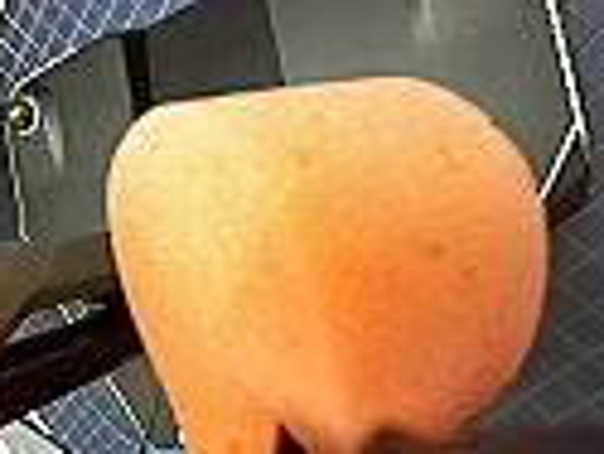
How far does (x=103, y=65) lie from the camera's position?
0.499 meters

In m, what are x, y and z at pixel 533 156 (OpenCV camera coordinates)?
(0.182, -0.055, 0.356)

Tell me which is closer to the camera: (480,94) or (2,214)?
(480,94)

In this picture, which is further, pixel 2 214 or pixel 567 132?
pixel 2 214

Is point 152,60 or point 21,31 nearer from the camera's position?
point 152,60

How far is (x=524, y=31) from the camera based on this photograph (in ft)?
1.177

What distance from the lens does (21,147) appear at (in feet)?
1.797

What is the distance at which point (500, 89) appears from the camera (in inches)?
14.47

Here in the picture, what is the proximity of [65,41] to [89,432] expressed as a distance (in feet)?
2.939

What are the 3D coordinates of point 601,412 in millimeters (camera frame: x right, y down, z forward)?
(419, 263, 639)

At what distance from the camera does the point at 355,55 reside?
1.318 ft

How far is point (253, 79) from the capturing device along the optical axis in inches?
18.53

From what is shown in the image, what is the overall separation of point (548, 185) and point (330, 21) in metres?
0.237

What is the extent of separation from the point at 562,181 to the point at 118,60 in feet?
1.565

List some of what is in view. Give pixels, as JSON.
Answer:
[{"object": "sponge", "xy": [330, 253]}]

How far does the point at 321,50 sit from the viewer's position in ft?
1.350

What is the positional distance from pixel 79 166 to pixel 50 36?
51.3 centimetres

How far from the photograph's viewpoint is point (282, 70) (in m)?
0.426
